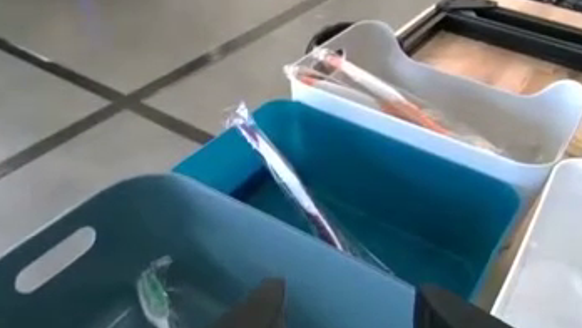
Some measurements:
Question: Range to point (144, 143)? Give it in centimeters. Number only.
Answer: 196.9

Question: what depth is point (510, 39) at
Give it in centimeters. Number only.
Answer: 64.2

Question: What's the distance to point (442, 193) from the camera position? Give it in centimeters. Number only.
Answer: 35.4

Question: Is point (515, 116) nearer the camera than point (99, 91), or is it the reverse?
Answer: point (515, 116)

